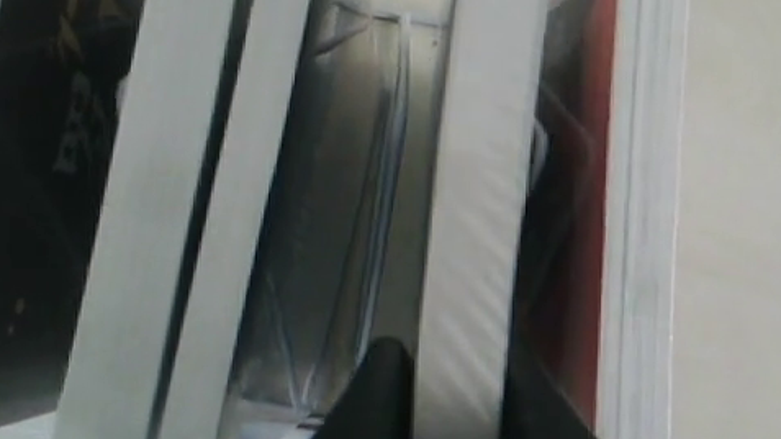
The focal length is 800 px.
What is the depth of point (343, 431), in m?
0.09
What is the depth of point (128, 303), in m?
0.16
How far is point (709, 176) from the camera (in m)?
0.40
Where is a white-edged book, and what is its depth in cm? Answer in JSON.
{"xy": [487, 118], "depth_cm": 10.3}
